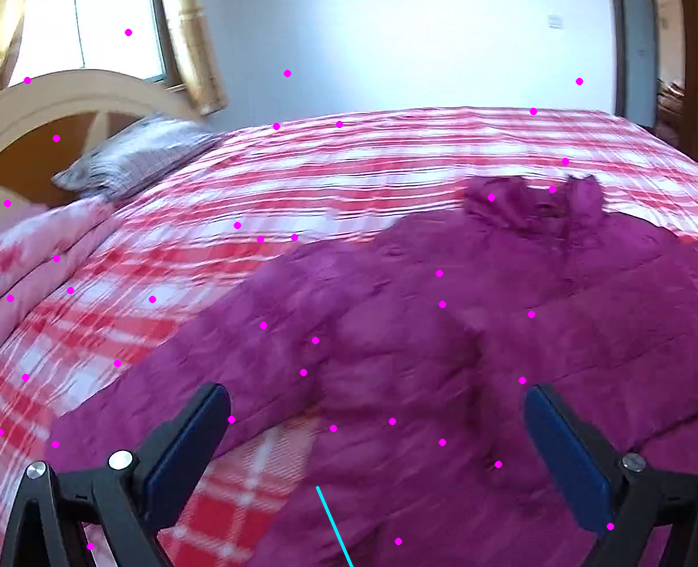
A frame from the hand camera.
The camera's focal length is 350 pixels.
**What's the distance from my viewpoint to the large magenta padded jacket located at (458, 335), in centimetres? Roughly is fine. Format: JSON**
{"result_cm": 24}

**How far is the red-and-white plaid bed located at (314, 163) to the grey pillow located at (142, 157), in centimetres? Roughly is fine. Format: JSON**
{"result_cm": 62}

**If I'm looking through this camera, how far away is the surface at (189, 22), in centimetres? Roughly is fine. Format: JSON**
{"result_cm": 126}

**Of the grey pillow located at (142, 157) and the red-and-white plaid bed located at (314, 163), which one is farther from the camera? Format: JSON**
{"result": "grey pillow"}

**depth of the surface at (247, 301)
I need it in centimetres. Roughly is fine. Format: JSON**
{"result_cm": 33}

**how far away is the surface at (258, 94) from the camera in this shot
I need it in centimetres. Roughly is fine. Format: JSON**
{"result_cm": 203}

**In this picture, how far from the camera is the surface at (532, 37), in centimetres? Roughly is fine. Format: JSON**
{"result_cm": 151}

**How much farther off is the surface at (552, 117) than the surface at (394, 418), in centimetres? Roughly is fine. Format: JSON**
{"result_cm": 70}

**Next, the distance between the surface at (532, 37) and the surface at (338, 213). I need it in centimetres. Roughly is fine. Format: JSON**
{"result_cm": 200}

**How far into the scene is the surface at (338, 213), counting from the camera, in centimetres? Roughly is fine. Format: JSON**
{"result_cm": 51}

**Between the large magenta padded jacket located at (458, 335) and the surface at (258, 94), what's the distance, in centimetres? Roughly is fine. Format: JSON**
{"result_cm": 230}

